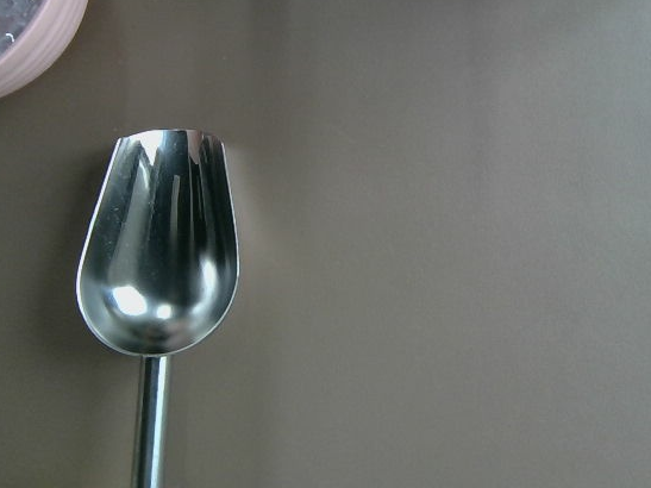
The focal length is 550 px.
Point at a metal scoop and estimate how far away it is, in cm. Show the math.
Position in the image: (156, 279)
Edges: (78, 285), (218, 323)
Size in the image = sqrt((218 - 78)**2 + (323 - 285)**2) = 145 px
True size ~ 8.9 cm
Depth = focal length * true size / size in the image = 550 * 8.9 / 145 = 33.8 cm
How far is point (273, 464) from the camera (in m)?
0.369
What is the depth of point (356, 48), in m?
0.386
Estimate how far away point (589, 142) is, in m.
0.383
